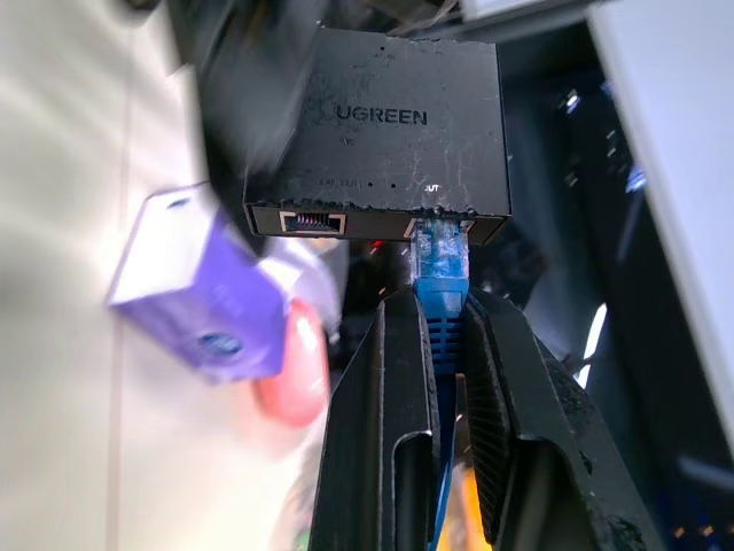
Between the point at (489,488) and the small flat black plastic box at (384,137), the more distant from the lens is the small flat black plastic box at (384,137).
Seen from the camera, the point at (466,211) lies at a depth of 4 in.
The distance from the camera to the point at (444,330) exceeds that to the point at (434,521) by 1 in.
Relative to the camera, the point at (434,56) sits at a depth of 5 in.
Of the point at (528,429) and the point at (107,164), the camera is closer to the point at (528,429).
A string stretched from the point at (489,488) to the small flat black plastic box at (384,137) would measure 3 in.
